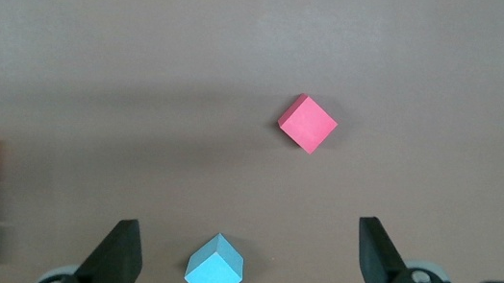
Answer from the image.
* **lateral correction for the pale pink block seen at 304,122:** right
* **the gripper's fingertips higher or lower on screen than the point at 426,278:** higher
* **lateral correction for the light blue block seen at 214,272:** left
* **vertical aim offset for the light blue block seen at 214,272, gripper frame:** down 25.0 centimeters
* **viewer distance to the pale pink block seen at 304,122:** 52.5 centimeters
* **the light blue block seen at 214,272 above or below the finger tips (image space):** below
